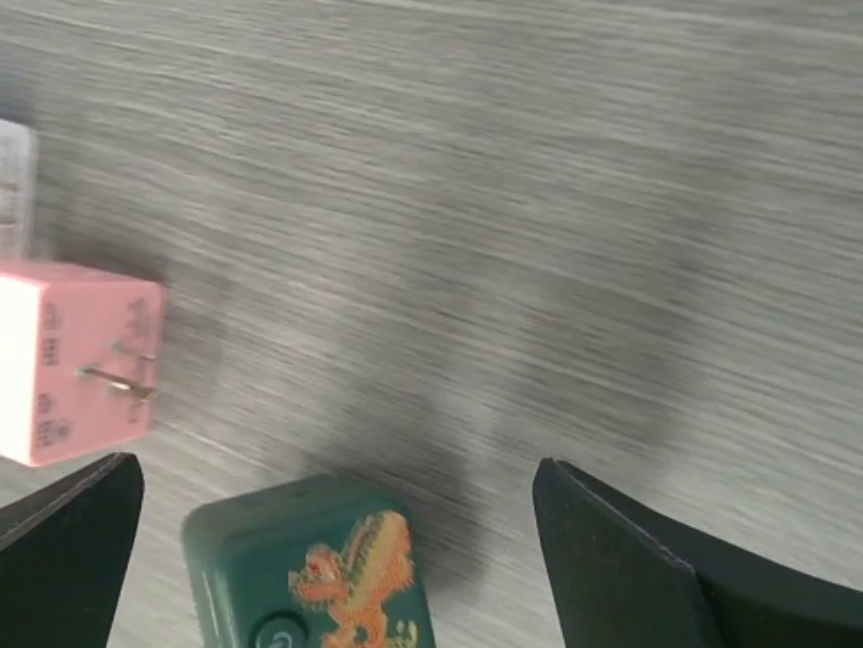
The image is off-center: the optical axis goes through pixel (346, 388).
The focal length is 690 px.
Query: State the position of the dark green plug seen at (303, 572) relative to the fingertips of the gripper as x, y, z values in cm, with the camera axes being x right, y down, z forward.
Result: (-0.8, 2.9, 2.5)
